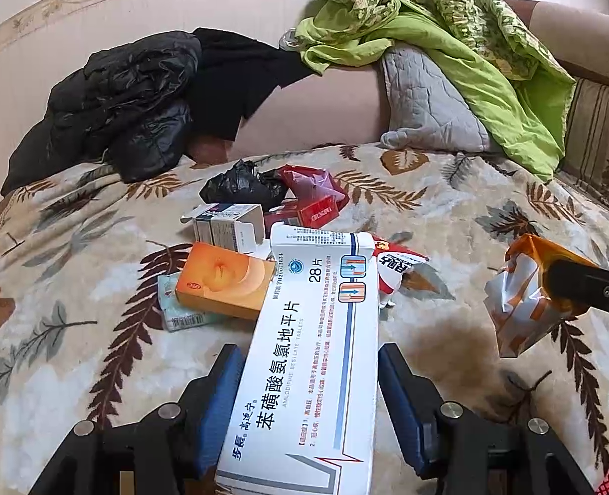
Tell me which of the spot at pixel x=444, y=394 and the spot at pixel x=393, y=328 sits nearer to the lens. the spot at pixel x=444, y=394
distance from camera to the spot at pixel x=511, y=215? A rough figure will do. Spell it out. thirty-nine centimetres
camera to the spot at pixel x=127, y=233 distance pls
A rough figure will do. Spell it out. thirty-two centimetres
How far is the spot at pixel x=511, y=215 to the spot at pixel x=103, y=386? A rough figure will do. Spell it out. fifty-three centimetres
I want to know how far the spot at pixel x=103, y=386 is from the camera. A rough figure will do. Spell it out. seventeen centimetres
